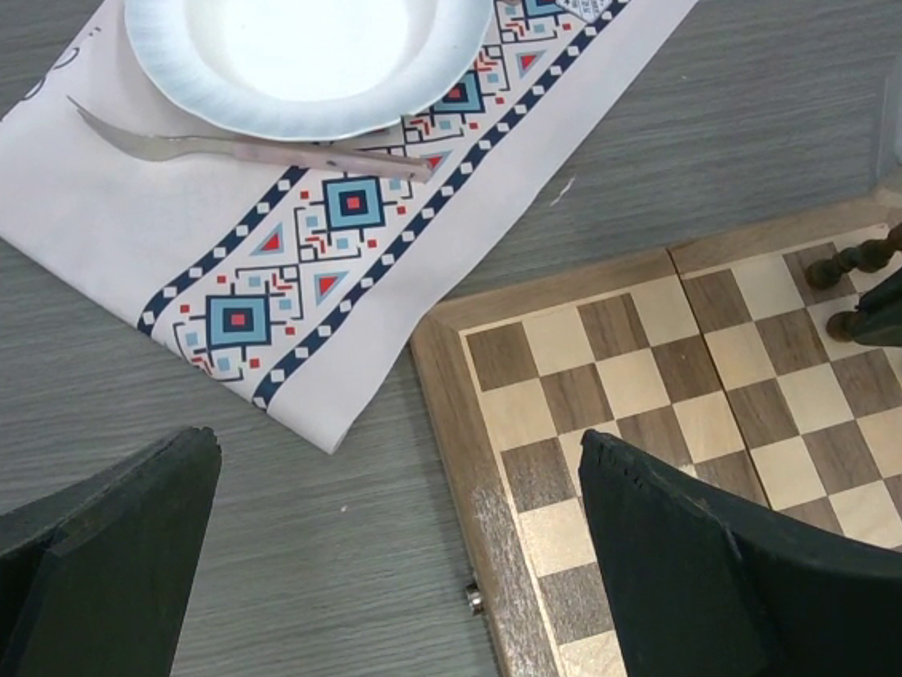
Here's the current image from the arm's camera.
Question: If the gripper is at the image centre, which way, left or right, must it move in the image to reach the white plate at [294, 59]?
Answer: left

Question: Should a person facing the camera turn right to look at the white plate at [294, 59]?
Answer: yes

